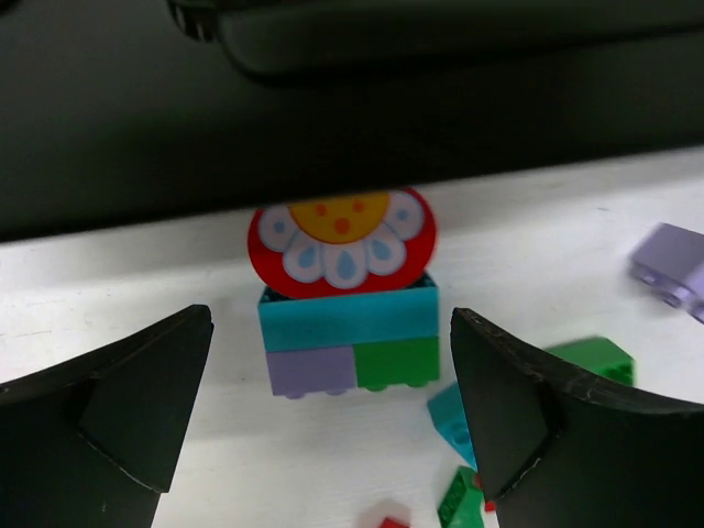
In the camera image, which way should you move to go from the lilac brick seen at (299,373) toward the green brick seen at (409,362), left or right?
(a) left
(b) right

b

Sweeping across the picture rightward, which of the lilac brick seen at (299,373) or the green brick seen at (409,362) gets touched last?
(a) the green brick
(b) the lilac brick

a

